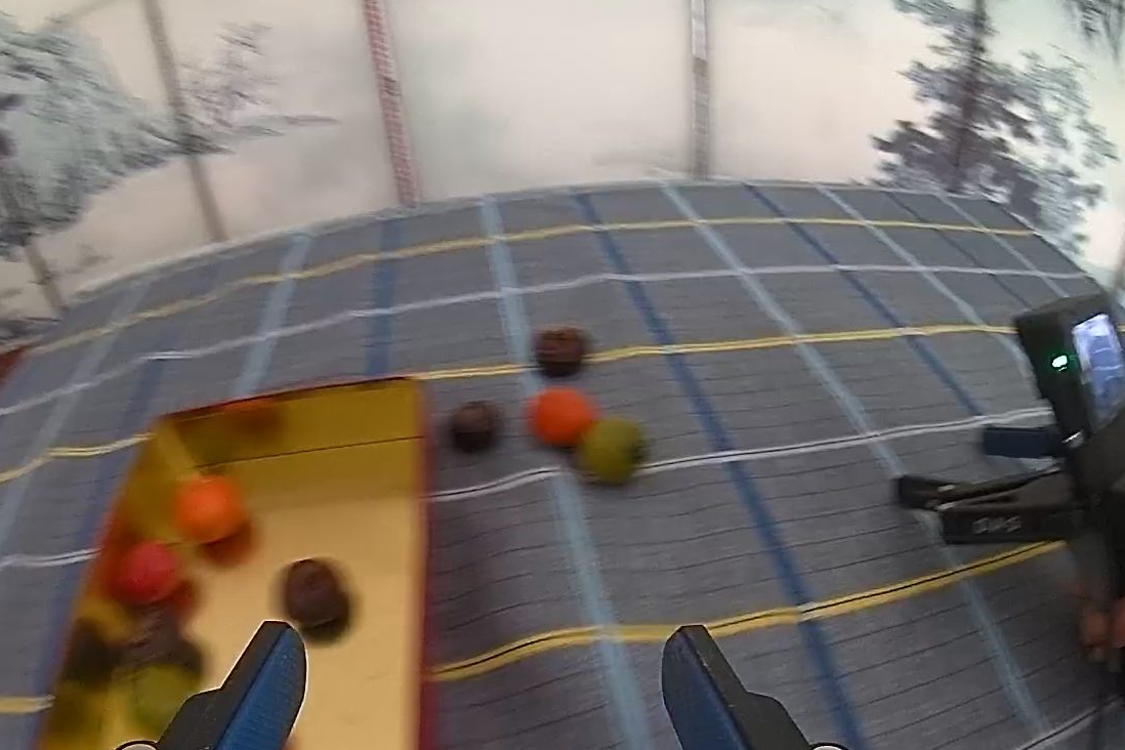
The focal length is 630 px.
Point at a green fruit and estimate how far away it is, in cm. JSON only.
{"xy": [610, 450], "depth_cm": 33.1}
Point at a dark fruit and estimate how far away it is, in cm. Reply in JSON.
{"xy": [316, 590], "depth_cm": 29.4}
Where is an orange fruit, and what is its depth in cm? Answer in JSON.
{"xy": [210, 508], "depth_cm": 33.1}
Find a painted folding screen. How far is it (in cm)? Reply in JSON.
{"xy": [531, 30], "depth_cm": 79.5}
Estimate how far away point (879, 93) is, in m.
0.752
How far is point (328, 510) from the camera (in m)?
0.357
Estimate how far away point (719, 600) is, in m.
0.284
